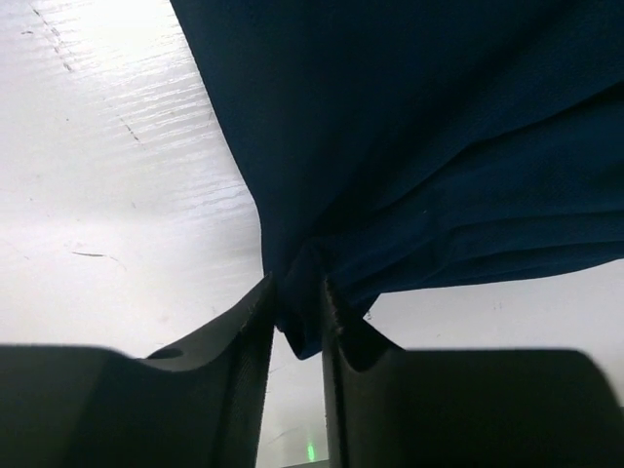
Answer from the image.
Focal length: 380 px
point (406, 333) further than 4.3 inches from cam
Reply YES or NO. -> YES
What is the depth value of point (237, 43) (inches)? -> 5.1 inches
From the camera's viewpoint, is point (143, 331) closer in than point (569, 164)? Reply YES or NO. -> NO
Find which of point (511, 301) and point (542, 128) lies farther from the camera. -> point (511, 301)
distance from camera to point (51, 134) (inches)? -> 5.8 inches
